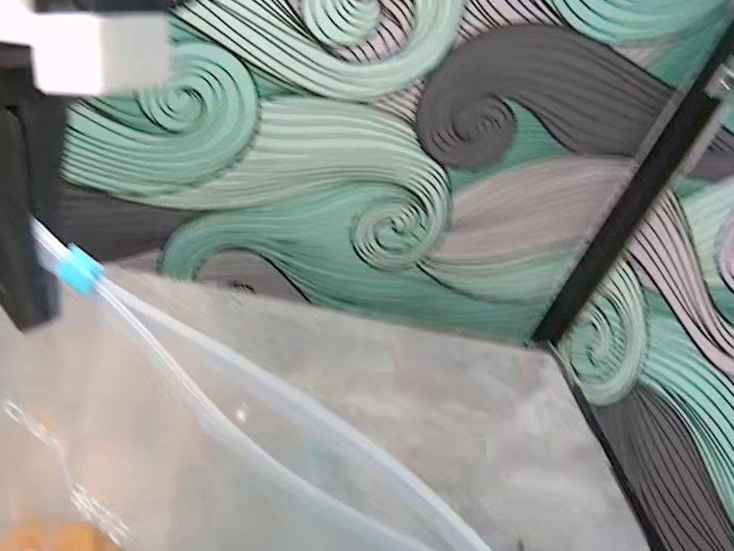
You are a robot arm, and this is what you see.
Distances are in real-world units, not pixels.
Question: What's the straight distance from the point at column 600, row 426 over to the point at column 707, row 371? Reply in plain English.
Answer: Just about 0.151 m.

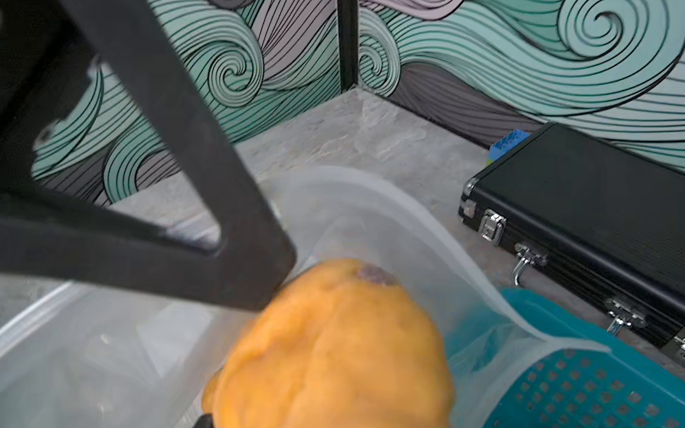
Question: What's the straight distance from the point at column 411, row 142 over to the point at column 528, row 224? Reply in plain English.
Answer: Just about 0.272 m.

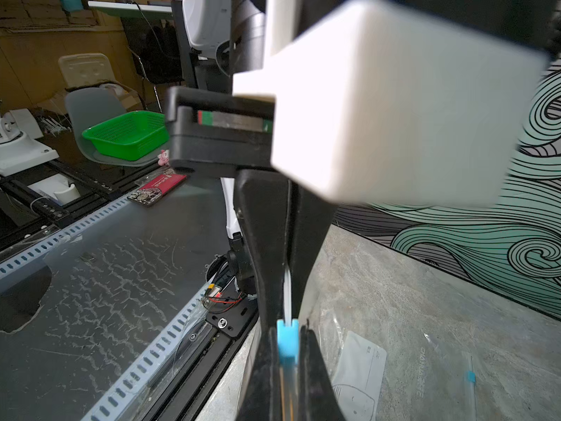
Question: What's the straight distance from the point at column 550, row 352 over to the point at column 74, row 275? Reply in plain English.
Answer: Just about 0.952 m.

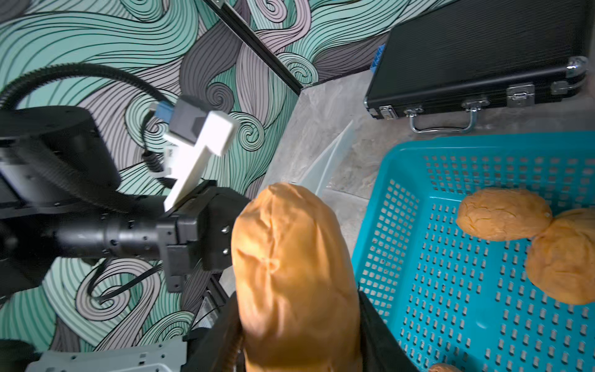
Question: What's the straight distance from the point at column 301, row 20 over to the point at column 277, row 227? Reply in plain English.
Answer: Just about 0.687 m.

